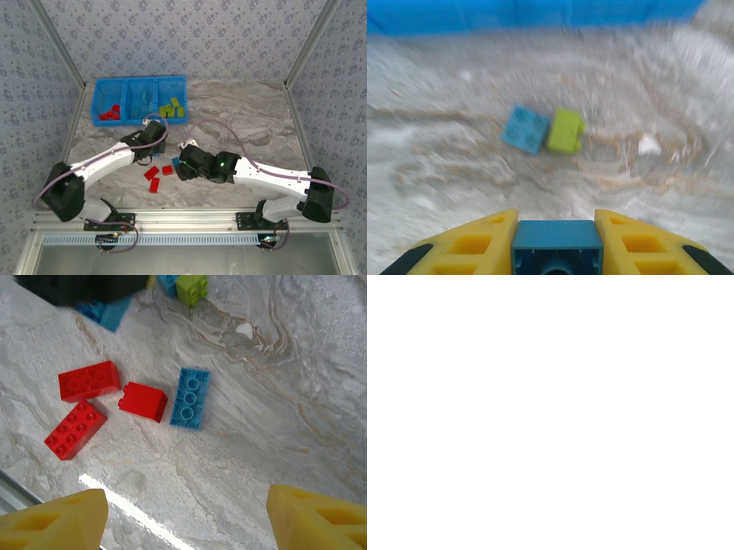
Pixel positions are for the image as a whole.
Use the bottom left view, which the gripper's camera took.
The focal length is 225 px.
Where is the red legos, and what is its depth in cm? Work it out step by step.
Location: (88, 381)
Opposite edges: (59, 390), (119, 374)
Size in the image = √((119 - 59)² + (390 - 374)²) = 62 px
True size ≈ 6.8 cm
Distance = focal length · true size / size in the image = 225 · 6.8 / 62 = 24.7 cm
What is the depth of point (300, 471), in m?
0.23
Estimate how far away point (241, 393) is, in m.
0.25
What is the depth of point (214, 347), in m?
0.26
